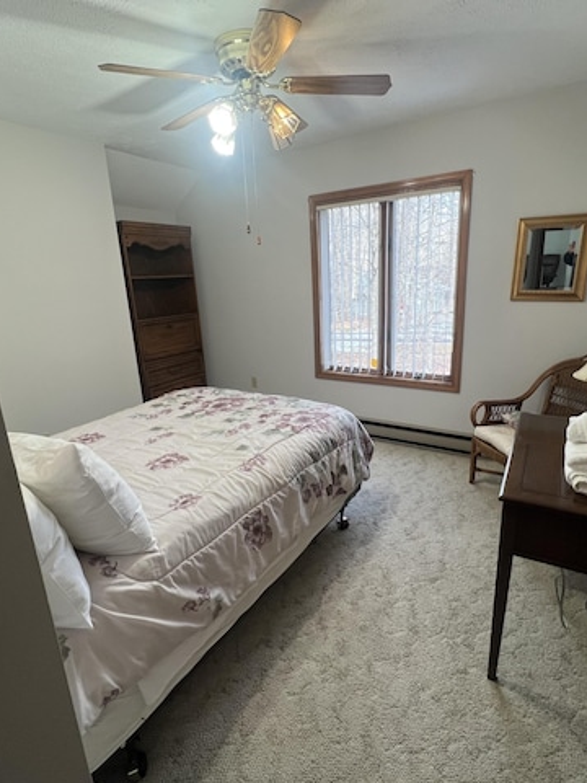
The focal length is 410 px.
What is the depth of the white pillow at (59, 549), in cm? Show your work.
Edges: (22, 484), (60, 630)
Actual span ~ 37.4 cm
Apparent span = sqrt((60 - 22)**2 + (630 - 484)**2) = 151 px
Depth = focal length * actual span / apparent span = 410 * 37.4 / 151 = 101.5 cm
